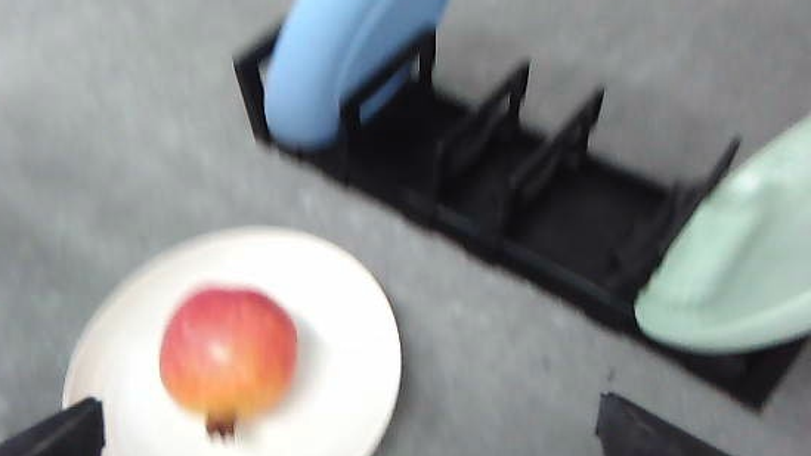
1. dist the fruit near (228, 353) to the plate near (353, 350)?
(a) 1.9 inches (b) 3.4 inches (c) 0.5 inches (d) 1.0 inches
(b) 3.4 inches
2. Ignore everything else; how wide is the fruit?
(a) 5.9 inches (b) 3.1 inches
(b) 3.1 inches
3. What is the distance between the camera and the fruit?
(a) 14.1 inches (b) 3.3 inches (c) 6.8 inches (d) 29.3 inches
(a) 14.1 inches
